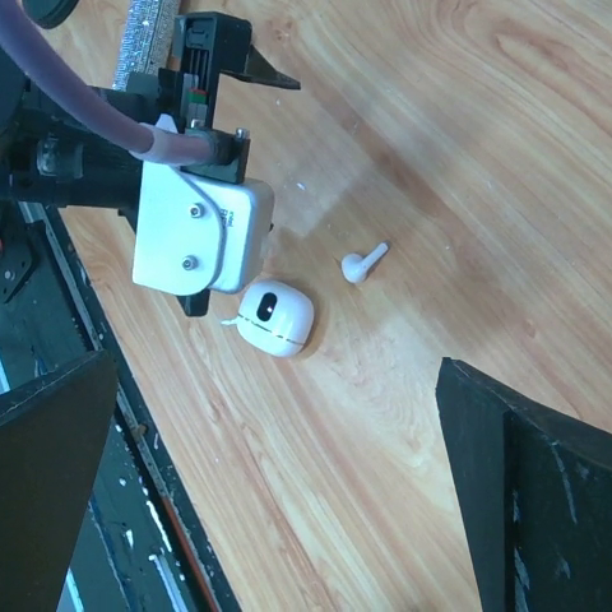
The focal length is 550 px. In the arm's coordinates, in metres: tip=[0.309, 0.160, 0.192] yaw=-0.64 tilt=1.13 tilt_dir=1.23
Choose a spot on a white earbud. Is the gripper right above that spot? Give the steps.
White earbud: pixel (358, 264)
Going straight down, the gripper lands at: (463, 381)
Gap right in the image ≈ -0.056 m
Gap up in the image ≈ 0.070 m
Image right, in the arm's axes = (cos(yaw), sin(yaw)) = (cos(-0.64), sin(-0.64)) = (0.802, -0.597)
Image up, in the arm's axes = (-sin(yaw), cos(yaw)) = (0.597, 0.802)
Move = gap right · image right + gap up · image up = -0.056 · (0.802, -0.597) + 0.070 · (0.597, 0.802) = (-0.003, 0.090) m
New position = tip + move = (0.309, 0.160) + (-0.003, 0.090) = (0.306, 0.250) m
Distance to move = √((-0.003)² + 0.090²) = 0.090 m
Lined up (within 0.02 m)? 0.090 ≥ 0.02, so no
